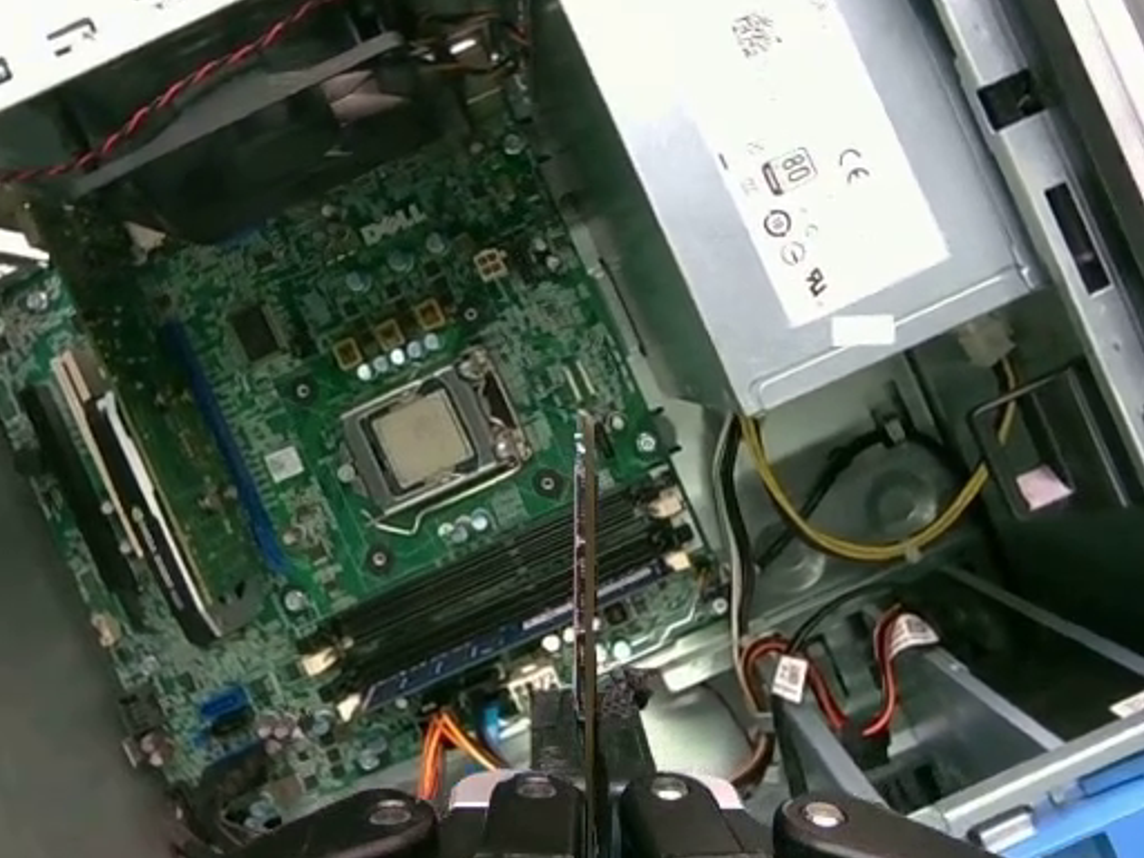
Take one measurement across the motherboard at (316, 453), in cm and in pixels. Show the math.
True span ≈ 24.4 cm
Endpoints: (63, 554), (617, 334)
Apparent span = sqrt((617 - 63)^2 + (554 - 334)^2) = 596 px
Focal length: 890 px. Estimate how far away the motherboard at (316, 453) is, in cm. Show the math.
Distance = focal length * true span / apparent span = 890 * 24.4 / 596 = 36.4 cm
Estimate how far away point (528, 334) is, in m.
0.358
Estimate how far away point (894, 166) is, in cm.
21.5
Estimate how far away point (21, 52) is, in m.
0.201
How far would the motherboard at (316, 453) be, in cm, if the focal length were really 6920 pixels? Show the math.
Distance = focal length * true span / apparent span = 6920 * 24.4 / 596 = 283.3 cm
